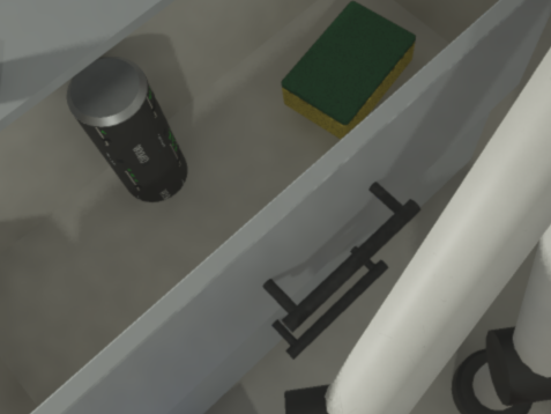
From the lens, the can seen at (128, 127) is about 17.2 inches away.
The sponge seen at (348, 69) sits 21.3 inches from the camera.
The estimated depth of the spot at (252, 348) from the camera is 23.6 inches.
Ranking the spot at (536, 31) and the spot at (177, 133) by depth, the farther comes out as the spot at (177, 133).
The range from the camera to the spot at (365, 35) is 21.7 inches.
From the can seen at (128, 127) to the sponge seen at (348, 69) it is 7.7 inches.
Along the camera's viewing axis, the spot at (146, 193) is 20.7 inches out.
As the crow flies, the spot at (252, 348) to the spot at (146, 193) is 6.9 inches.
